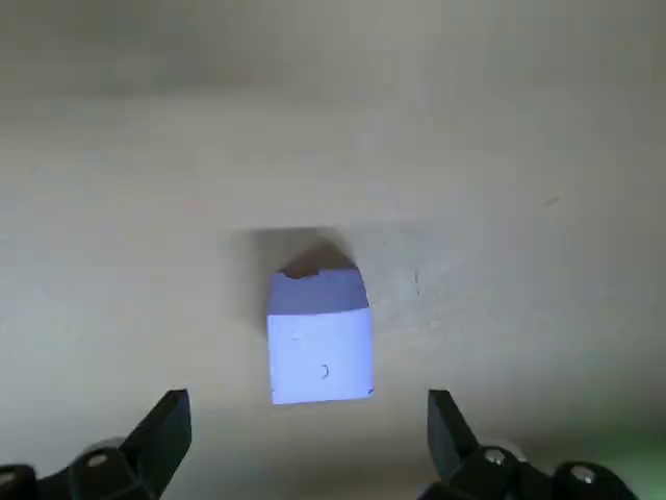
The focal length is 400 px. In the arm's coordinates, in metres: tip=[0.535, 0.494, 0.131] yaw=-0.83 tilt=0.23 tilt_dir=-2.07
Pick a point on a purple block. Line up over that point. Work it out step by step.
Purple block: at (319, 338)
Spot straight below the gripper: (309, 314)
Offset right in the image ≈ 0.005 m
Offset up in the image ≈ -0.013 m
Image right, in the arm's axes = (cos(yaw), sin(yaw)) = (cos(-0.83), sin(-0.83)) = (0.675, -0.738)
Image up, in the arm's axes = (-sin(yaw), cos(yaw)) = (0.738, 0.675)
Move = offset right * image right + offset up * image up = 0.005 * (0.675, -0.738) + (-0.013) * (0.738, 0.675) = (-0.006, -0.012) m
Target = tip + move = (0.535, 0.494) + (-0.006, -0.012) = (0.529, 0.482) m
Length of the move = sqrt((-0.006)^2 + (-0.012)^2) = 0.013 m
Lined up already (within 0.02 m)? 0.013 < 0.02, so yes
